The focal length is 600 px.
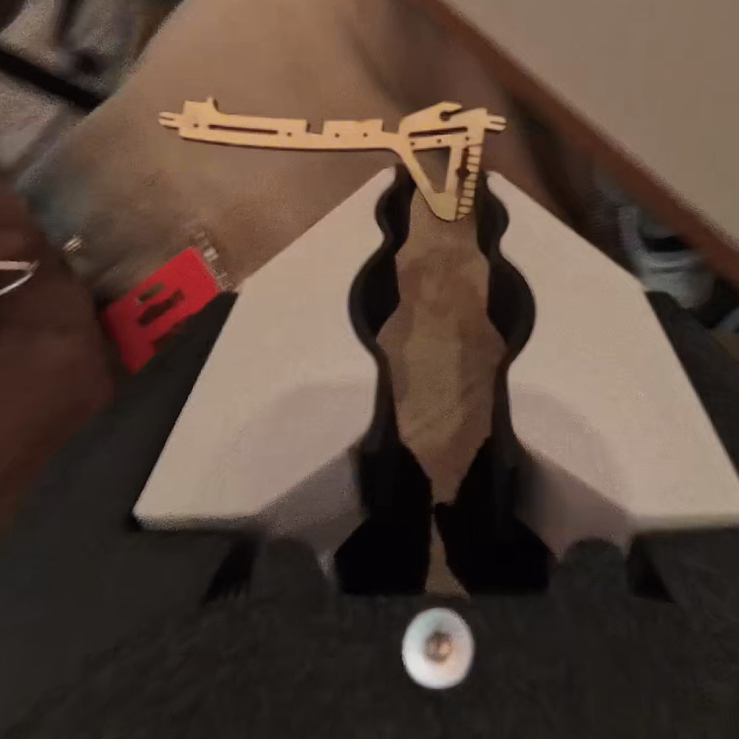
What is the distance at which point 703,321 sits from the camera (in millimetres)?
128

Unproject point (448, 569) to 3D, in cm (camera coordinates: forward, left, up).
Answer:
(18.2, -2.4, -5.3)

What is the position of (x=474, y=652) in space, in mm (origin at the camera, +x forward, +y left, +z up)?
(56, -10, -23)

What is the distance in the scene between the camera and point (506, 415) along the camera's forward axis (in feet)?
0.249

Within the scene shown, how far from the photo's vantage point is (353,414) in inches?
3.11

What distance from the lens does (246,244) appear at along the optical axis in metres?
0.211

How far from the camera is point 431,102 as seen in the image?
0.551ft

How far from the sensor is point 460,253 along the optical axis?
172 mm

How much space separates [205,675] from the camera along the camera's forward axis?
57mm

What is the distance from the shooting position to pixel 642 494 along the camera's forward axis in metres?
0.067

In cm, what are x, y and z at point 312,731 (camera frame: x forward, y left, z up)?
(5.3, 0.3, -2.6)

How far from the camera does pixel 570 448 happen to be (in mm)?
72

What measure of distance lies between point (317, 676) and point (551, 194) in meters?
0.126
